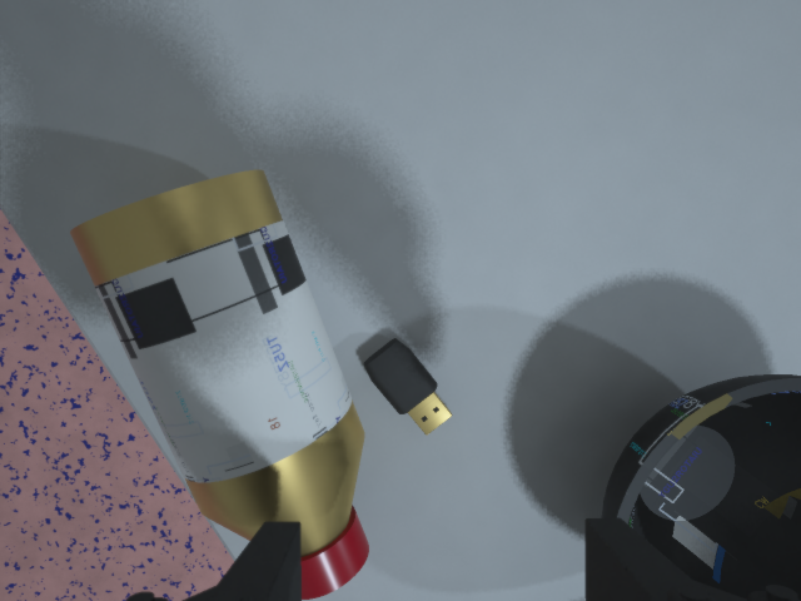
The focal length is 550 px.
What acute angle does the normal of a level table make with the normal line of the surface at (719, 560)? 45 degrees
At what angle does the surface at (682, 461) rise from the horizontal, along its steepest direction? 0 degrees
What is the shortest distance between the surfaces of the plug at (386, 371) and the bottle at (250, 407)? 1.2 cm
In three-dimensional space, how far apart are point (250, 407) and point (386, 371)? 5.9 cm
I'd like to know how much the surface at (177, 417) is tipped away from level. 33 degrees
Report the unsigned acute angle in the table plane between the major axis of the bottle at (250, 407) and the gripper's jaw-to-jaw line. 71 degrees
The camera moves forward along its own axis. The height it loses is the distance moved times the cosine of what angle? 12 degrees
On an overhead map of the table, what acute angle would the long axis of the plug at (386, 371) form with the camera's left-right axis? 52 degrees
